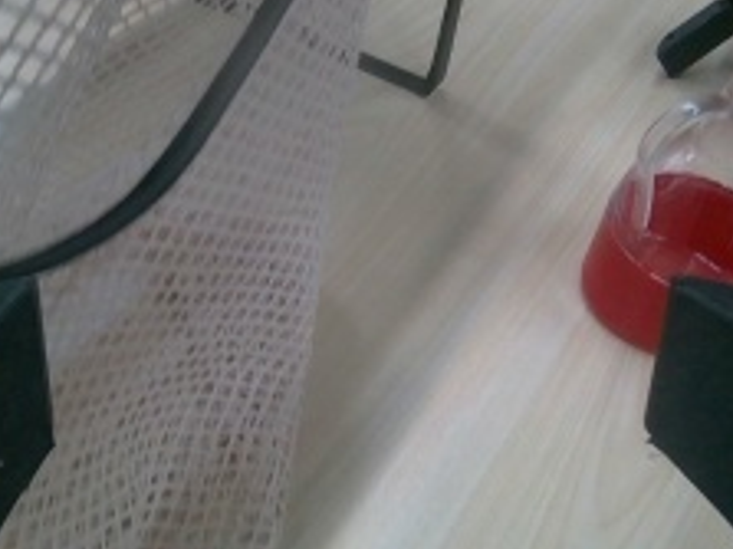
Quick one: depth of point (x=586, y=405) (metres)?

It's about 0.266 m away.

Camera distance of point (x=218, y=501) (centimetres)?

About 21.8 cm from the camera.

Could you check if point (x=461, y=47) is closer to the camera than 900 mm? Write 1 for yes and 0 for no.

1

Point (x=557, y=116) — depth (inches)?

I'd estimate 14.8 in.

